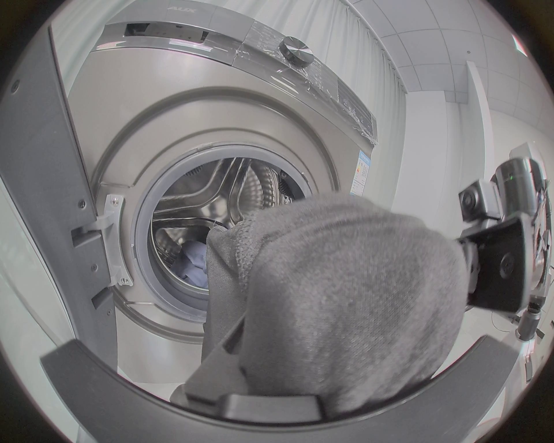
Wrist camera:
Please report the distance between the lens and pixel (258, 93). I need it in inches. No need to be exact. Approx. 7 in
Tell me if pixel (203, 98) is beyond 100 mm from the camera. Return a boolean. True
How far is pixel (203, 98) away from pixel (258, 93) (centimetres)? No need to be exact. Approx. 7 cm
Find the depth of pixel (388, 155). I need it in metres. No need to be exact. Approx. 1.54 m
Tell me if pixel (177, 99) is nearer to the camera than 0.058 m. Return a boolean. False
